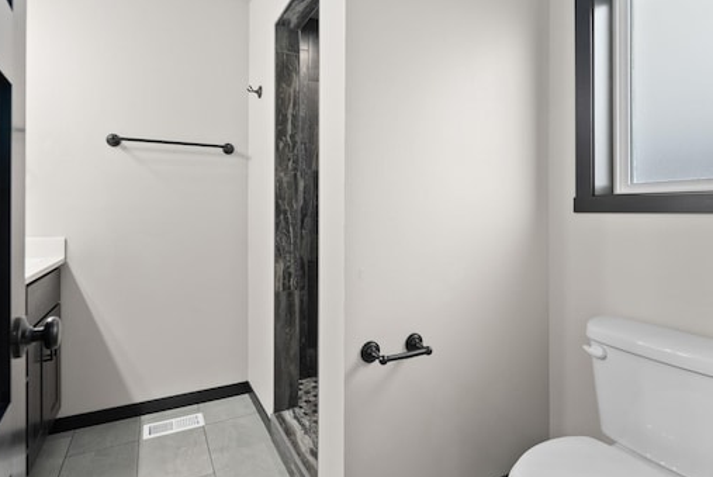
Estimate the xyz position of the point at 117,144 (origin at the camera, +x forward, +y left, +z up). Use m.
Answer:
(2.04, 1.26, 0.50)

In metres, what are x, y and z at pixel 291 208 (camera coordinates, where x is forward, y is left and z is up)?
(2.01, 0.33, 0.15)

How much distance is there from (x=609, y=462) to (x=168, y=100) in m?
2.46

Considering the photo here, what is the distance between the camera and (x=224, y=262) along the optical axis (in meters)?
2.39

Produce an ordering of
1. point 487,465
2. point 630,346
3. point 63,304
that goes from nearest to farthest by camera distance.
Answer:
point 630,346
point 487,465
point 63,304

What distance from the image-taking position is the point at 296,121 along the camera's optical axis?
6.59 ft

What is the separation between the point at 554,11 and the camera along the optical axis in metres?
1.62

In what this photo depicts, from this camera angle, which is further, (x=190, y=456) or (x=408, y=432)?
(x=190, y=456)

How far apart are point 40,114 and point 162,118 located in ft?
1.83

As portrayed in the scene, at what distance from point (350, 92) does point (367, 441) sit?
1105 mm

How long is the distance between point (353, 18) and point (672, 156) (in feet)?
3.87

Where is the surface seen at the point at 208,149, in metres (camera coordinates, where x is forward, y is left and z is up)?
(2.28, 0.86, 0.52)

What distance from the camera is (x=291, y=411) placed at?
2083 mm

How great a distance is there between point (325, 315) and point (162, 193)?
4.45 ft

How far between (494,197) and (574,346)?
668mm

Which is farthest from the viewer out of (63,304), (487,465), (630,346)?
(63,304)

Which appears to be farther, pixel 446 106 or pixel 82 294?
pixel 82 294

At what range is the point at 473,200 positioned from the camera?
59.4 inches

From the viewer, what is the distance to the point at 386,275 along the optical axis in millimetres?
1332

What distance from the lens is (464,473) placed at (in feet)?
5.06

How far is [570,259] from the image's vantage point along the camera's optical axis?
1.63 metres

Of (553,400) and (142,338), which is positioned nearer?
(553,400)

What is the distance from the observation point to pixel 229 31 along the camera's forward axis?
2.32 m
